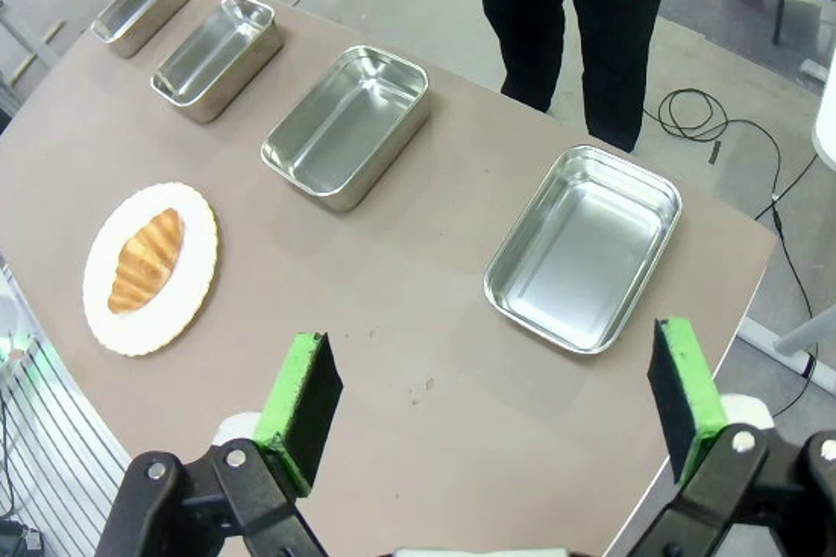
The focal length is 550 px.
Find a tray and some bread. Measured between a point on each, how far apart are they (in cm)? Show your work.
Tray: at (569, 275), depth ≈ 52.2 cm
Bread: at (147, 257), depth ≈ 55.4 cm
Difference across the image ≈ 46.9 cm
Depth difference = 55.4 − 52.2 = 3.2 cm
Straight-line distance = √(difference across the image² + depth difference²) = √(46.9² + 3.2²) = 47.0 cm
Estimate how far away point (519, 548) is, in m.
0.419
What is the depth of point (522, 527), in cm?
42.8
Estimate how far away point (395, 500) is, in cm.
45.2
